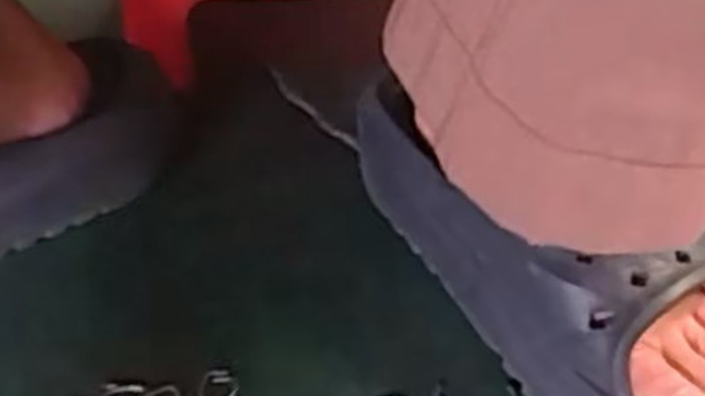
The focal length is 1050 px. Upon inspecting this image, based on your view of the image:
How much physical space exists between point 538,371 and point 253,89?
0.795 ft

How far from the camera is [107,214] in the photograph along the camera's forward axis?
525 millimetres

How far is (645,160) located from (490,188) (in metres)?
0.033

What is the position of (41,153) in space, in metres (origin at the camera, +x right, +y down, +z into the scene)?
(-0.145, -0.021, 0.500)

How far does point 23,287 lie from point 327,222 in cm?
14.7

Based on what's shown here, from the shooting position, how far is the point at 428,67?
259 mm

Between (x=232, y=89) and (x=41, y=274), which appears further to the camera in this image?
(x=232, y=89)

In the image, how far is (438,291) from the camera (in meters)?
0.486

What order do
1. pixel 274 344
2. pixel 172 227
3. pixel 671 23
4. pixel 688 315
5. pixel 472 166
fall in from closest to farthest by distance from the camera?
1. pixel 671 23
2. pixel 472 166
3. pixel 688 315
4. pixel 274 344
5. pixel 172 227

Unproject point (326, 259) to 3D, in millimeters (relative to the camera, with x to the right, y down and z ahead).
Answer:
(-12, 30, 510)

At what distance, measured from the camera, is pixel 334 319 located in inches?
19.11

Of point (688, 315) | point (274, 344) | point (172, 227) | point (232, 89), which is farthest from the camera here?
point (232, 89)

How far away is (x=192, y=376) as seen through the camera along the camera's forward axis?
460 millimetres

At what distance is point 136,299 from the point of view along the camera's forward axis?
49.3cm

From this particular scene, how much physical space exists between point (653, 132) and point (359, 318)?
293 mm

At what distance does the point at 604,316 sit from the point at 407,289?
0.111 m

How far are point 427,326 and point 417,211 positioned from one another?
0.173ft

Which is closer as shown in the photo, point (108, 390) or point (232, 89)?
point (108, 390)

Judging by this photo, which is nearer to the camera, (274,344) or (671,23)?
(671,23)

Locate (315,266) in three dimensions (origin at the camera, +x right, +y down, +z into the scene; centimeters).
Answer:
(-1.8, 3.3, 50.8)

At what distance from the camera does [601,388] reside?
41.0cm

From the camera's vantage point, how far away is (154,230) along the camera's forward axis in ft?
1.711

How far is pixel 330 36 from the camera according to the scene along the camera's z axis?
0.604m
